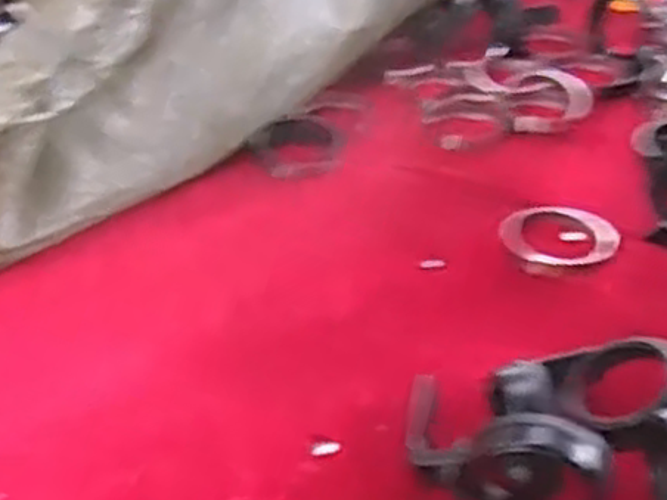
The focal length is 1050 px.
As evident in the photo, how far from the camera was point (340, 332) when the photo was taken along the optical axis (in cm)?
70.4

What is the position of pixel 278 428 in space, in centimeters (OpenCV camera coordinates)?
(-3.3, 10.6, 63.3)

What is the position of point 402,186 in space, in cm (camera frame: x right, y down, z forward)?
(5.5, -5.2, 85.3)

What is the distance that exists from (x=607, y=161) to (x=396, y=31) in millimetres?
273

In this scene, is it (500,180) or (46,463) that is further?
(500,180)

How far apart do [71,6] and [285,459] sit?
1.239 feet

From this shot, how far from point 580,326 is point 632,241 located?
0.109 m

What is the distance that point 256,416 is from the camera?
63.8 centimetres

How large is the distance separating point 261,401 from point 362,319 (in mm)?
104

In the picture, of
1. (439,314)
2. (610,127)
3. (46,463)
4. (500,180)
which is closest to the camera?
(46,463)

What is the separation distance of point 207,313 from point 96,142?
16.7 cm

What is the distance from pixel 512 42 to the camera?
1.099 meters

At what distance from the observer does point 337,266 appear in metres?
0.769

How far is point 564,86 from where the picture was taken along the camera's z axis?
985 millimetres

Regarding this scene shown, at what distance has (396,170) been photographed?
875 mm

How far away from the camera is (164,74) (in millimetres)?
867

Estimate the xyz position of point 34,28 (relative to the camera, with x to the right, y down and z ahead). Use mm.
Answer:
(-216, -160, 741)

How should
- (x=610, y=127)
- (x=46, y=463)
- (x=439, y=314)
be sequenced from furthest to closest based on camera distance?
(x=610, y=127) > (x=439, y=314) > (x=46, y=463)

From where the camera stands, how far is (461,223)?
80.7 cm

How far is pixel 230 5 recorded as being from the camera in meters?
0.943

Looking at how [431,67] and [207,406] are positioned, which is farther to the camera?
[431,67]

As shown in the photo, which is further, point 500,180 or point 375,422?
point 500,180

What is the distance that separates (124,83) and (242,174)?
123mm
